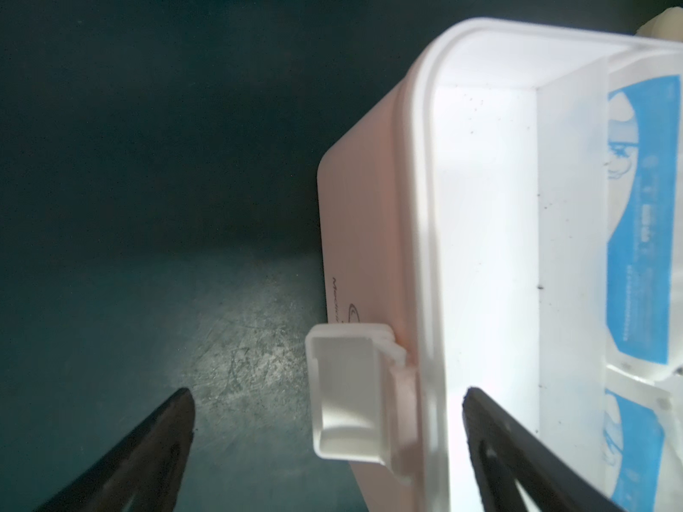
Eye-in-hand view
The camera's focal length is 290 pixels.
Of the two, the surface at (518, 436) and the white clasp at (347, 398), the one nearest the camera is the surface at (518, 436).
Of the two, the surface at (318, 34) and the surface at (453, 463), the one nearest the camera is the surface at (453, 463).
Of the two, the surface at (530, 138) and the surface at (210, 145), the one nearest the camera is the surface at (530, 138).
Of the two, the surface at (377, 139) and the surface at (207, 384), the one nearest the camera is the surface at (377, 139).
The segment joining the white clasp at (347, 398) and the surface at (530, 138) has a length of 12.2 cm.
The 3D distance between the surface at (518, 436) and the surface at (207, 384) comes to 17.9 cm.
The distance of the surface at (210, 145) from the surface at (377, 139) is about 12.5 cm.
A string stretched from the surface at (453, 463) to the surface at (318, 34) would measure 24.0 cm.
